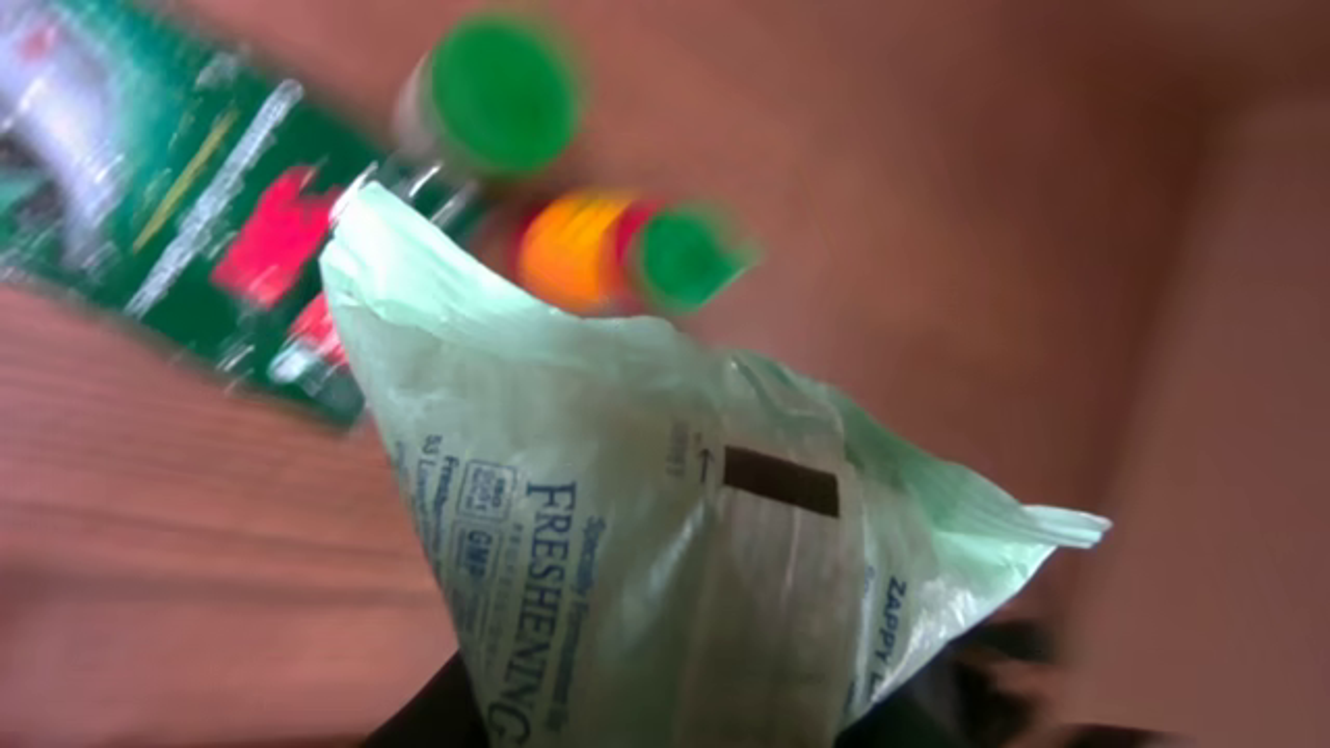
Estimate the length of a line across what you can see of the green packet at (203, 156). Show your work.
True span ~ 12.9 cm
Edge pixels: (128, 321), (247, 62)
Span in the image = sqrt((247 - 128)**2 + (321 - 62)**2) = 285 px
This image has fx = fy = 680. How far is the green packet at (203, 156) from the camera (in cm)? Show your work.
Depth = focal length * true span / span in the image = 680 * 12.9 / 285 = 30.8 cm
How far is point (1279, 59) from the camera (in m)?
0.686
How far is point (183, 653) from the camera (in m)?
0.333
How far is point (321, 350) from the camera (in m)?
0.339
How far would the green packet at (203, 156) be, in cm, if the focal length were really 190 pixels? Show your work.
Depth = focal length * true span / span in the image = 190 * 12.9 / 285 = 8.6 cm
